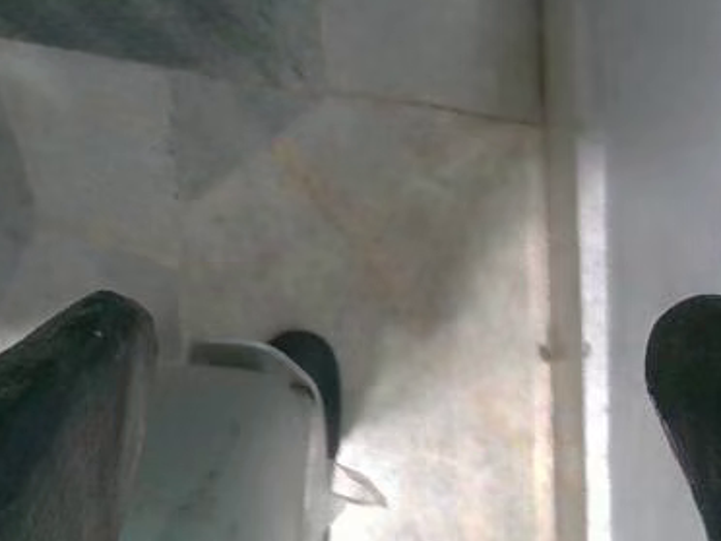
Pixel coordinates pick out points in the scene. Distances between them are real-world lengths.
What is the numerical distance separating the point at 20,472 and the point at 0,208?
0.624 meters

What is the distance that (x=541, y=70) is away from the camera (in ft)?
2.050

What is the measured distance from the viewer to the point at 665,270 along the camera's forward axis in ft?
1.438

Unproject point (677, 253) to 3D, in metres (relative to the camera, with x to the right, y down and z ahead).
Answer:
(0.168, -0.009, 0.422)

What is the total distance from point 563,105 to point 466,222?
115 millimetres

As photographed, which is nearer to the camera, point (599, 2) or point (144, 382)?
point (144, 382)

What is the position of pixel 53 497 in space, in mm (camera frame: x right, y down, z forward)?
(-26, 19, 66)

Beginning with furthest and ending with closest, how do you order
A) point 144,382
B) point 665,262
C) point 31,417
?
point 665,262 → point 144,382 → point 31,417

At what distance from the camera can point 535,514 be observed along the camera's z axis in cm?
62.9

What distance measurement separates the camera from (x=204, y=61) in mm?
623

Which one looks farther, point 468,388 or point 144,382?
point 468,388

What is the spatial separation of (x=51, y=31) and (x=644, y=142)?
0.457m

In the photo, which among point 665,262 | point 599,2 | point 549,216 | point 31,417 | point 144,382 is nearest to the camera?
point 31,417

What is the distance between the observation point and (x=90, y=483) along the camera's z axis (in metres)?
0.075

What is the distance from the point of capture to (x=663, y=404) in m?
0.100

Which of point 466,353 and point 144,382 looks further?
point 466,353

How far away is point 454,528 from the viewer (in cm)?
62.9

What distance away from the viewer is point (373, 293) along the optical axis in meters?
0.628

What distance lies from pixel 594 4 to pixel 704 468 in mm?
504

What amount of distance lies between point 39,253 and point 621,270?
44.2 cm

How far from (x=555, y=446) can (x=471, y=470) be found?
68 mm

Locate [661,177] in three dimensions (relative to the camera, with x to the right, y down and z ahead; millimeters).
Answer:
(167, -51, 440)

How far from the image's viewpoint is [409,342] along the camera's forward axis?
62.9 centimetres
